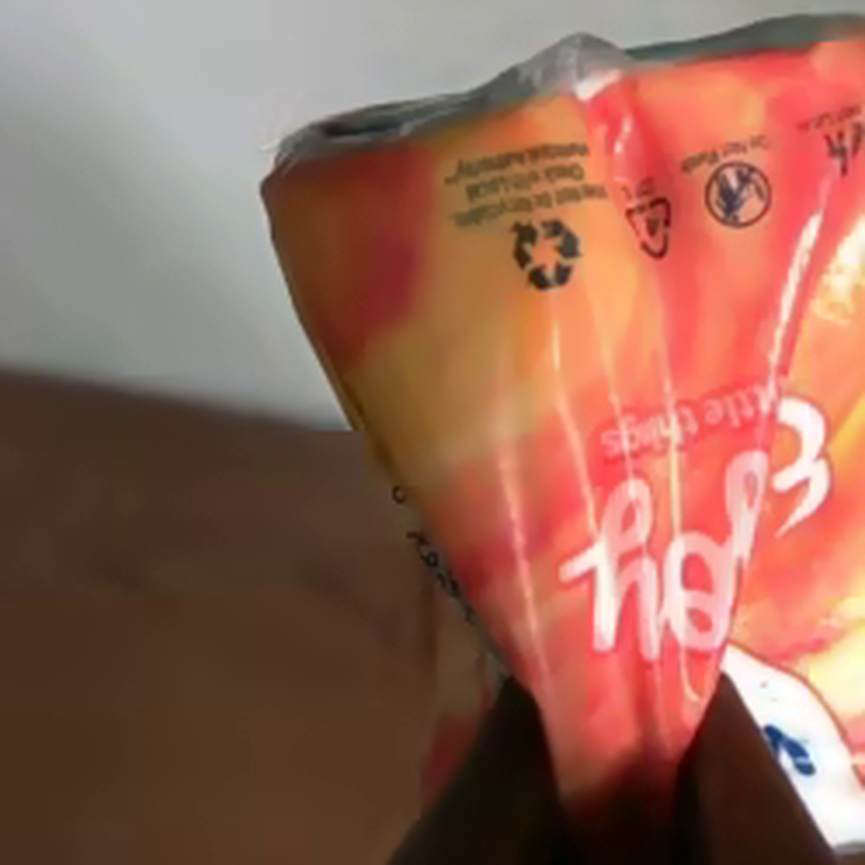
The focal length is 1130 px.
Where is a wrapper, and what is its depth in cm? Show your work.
Position in the image: (606, 248)
Edge pixels: (598, 41), (618, 795)
Size in pixels = √((618 - 598)² + (795 - 41)²) = 754 px
Real size ≈ 5.4 cm
Distance = focal length · real size / size in pixels = 1130 · 5.4 / 754 = 8.1 cm
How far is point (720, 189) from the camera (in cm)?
8.2
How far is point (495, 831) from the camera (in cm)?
6.7
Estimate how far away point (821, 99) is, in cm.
8.5
